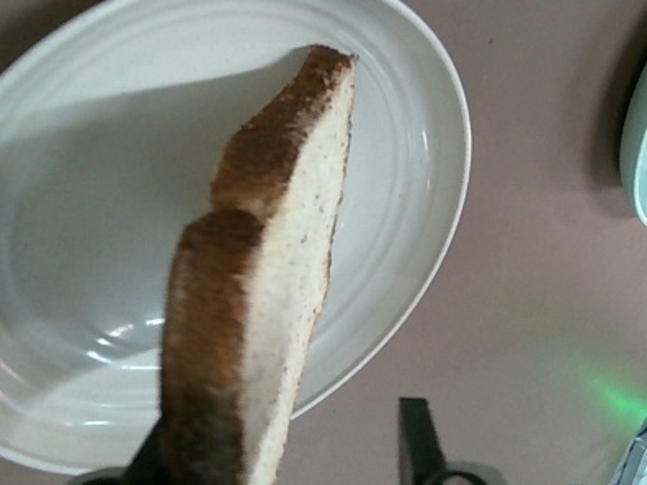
How far forward until the jaws are level with the plate at <61, 193>? 3.1 cm.
what depth is the slice at 10.2 cm.
I'm trying to aim at the slice — tell me the sideways and up/down shift. Left: 0.3 cm and up: 5.7 cm.
For the fingers to point straight at the plate at <61, 193>, how much horizontal and vertical travel is needed? Left: 7.4 cm and up: 6.0 cm.
